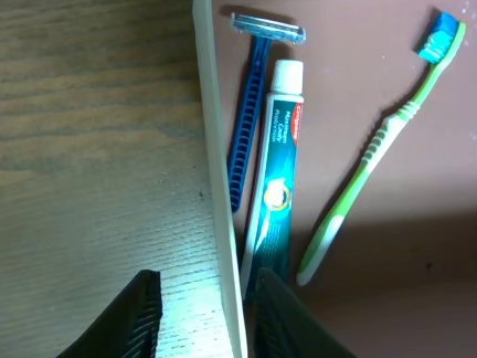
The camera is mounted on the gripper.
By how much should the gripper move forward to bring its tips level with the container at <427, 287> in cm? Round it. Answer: 10 centimeters
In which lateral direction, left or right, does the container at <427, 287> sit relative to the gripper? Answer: right
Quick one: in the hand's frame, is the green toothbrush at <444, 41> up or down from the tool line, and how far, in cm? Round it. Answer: up: 4 centimeters
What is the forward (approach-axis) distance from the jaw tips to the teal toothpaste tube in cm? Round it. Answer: 11 centimeters
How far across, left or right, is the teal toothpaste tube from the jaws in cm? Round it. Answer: right: 4 centimeters
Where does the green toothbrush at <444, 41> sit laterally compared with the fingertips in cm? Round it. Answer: right: 15 centimeters
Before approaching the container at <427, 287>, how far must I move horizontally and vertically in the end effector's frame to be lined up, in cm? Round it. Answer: right: 15 centimeters and down: 10 centimeters
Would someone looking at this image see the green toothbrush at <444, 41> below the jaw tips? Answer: no
